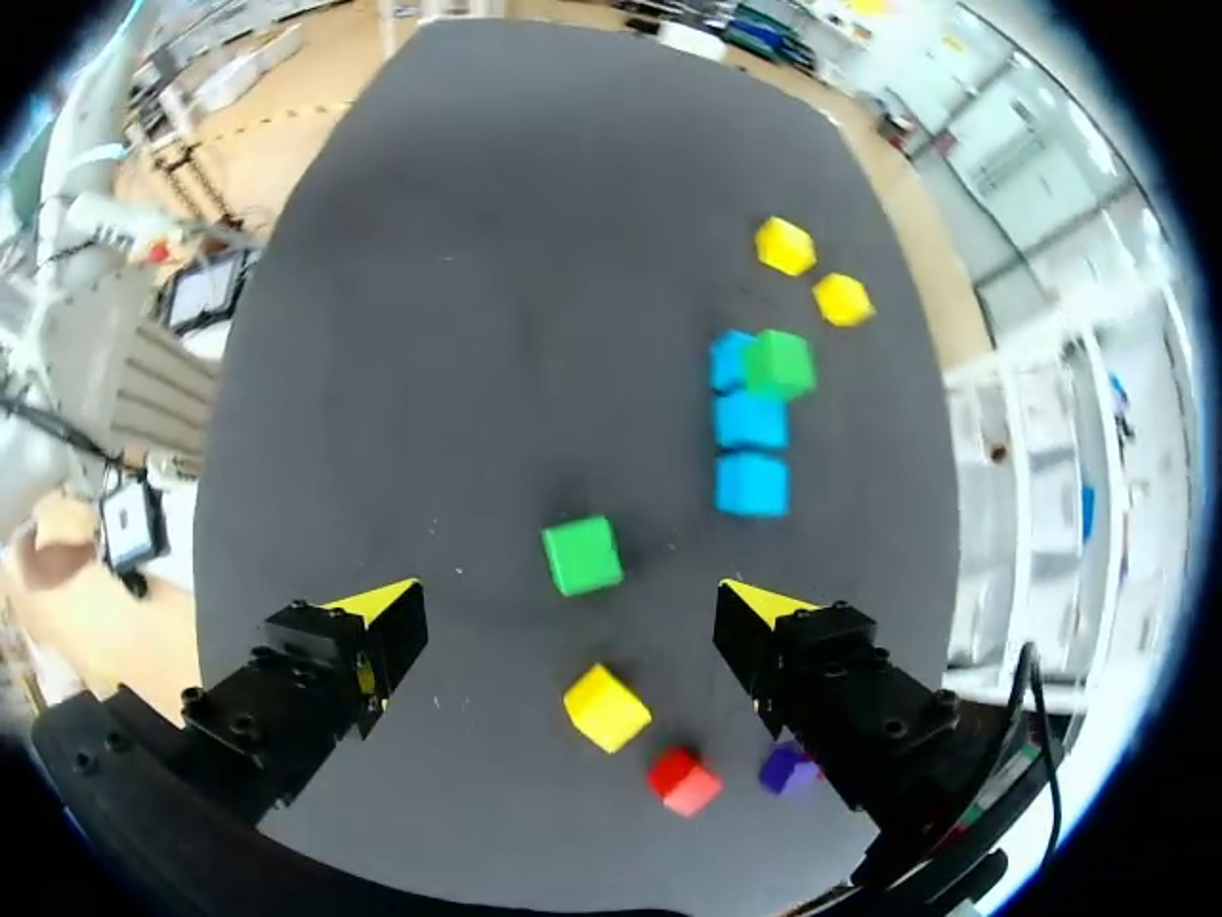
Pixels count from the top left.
[INFO] required jaw opening for the loose green cube at <579, 554>: 3.4cm
[INFO] lens-to-yellow cube at <606, 703> distance: 16.7cm
